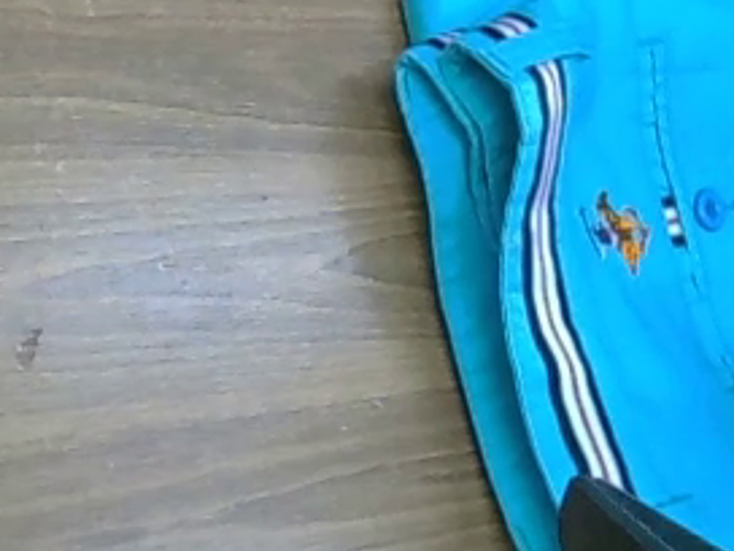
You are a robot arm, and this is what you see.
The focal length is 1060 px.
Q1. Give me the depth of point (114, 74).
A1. 31.7 cm.

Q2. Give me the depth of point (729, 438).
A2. 38.1 cm.

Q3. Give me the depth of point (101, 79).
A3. 31.4 cm.

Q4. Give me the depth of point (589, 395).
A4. 34.7 cm.

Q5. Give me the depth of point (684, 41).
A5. 40.4 cm.

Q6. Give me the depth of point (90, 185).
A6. 30.7 cm.

